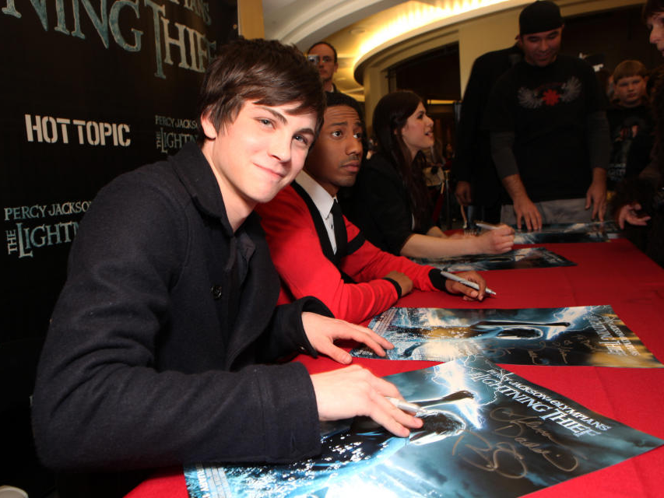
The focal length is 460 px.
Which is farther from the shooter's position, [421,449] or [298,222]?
[298,222]

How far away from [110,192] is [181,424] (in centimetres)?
34

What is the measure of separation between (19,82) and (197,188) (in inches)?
41.3

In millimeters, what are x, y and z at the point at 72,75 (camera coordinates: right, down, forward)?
(-898, -601, 1581)

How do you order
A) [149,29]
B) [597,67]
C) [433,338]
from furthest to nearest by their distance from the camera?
[597,67] → [149,29] → [433,338]

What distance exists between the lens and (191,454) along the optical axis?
19.9 inches

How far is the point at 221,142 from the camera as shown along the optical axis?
0.86 meters

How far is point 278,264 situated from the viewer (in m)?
1.17

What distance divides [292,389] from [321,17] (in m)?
6.73

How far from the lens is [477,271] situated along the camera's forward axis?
1.51m

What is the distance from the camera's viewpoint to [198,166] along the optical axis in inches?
30.8

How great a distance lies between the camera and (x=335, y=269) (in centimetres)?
117

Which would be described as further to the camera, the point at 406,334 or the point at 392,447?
the point at 406,334

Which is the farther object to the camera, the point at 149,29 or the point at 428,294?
the point at 149,29

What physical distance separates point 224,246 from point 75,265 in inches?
11.0

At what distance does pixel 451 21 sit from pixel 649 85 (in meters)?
5.31

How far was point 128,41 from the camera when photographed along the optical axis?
1.89m

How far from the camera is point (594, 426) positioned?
0.58 metres

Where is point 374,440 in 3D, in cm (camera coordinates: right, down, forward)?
(5, 24, 58)

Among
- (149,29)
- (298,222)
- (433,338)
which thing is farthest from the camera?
(149,29)

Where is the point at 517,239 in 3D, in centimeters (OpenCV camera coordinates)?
(79, -4, 200)

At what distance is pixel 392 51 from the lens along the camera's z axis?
30.2ft

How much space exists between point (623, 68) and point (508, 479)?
4228 millimetres
